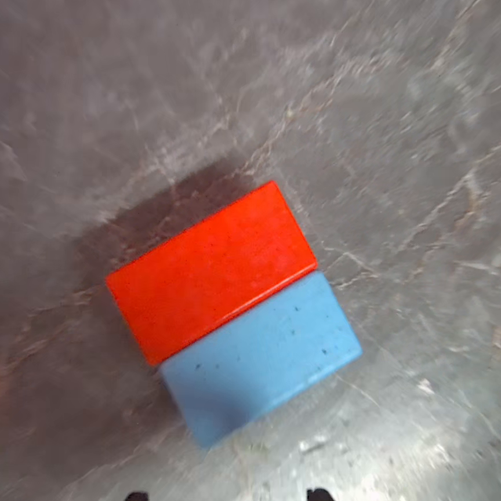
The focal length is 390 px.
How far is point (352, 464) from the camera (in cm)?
14.8
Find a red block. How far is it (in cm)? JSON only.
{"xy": [237, 257], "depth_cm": 11.9}
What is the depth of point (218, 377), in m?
0.118
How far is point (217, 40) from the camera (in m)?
0.151
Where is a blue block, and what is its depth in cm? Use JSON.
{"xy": [291, 341], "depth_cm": 12.0}
